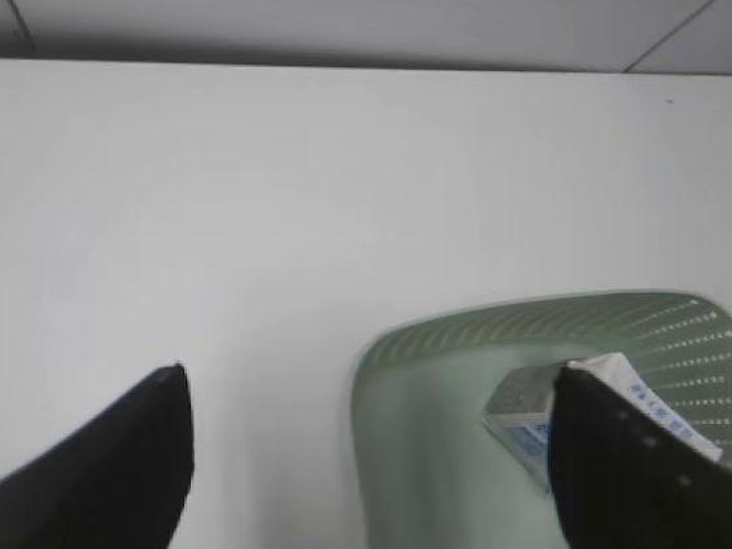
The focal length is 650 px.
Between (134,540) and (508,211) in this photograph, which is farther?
(508,211)

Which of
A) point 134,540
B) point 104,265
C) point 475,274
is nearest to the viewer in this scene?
point 134,540

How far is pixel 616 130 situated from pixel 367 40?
7.15 inches

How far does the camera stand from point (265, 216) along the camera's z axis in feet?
1.20

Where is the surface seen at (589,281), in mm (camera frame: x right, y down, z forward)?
(140, 4, 412)

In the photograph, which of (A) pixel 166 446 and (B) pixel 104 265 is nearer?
(A) pixel 166 446

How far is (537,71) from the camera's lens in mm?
448

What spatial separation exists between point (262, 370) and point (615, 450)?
0.893 feet

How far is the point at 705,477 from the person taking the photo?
8.3cm

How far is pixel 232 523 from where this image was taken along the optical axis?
332mm

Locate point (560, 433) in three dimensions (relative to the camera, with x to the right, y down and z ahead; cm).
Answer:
(3.4, 2.8, 11.5)

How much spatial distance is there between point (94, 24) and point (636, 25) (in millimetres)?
333

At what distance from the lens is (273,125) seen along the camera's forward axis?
0.38 m

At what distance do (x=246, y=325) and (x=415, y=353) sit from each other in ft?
0.31

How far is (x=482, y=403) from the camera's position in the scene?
0.38 m

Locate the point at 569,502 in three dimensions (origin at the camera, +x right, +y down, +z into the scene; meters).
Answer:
(0.034, 0.038, 0.112)

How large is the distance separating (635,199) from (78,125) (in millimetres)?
346

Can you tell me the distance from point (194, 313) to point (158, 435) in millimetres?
249

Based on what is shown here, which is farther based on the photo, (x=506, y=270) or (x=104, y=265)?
(x=506, y=270)

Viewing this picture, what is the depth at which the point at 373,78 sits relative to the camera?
15.74 inches

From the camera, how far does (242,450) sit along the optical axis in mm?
340

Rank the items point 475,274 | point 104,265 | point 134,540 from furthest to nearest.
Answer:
point 475,274
point 104,265
point 134,540

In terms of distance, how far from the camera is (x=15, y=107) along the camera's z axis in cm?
34.1
